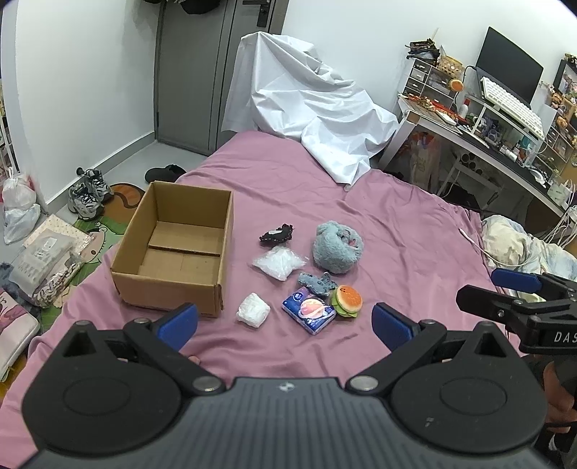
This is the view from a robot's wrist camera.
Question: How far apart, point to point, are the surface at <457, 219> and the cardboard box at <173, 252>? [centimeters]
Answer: 78.7 cm.

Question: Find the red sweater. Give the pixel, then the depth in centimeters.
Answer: No red sweater in view.

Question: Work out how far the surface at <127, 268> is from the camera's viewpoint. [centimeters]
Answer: 35.0 cm.

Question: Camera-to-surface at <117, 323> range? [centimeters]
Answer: 33.1 cm.

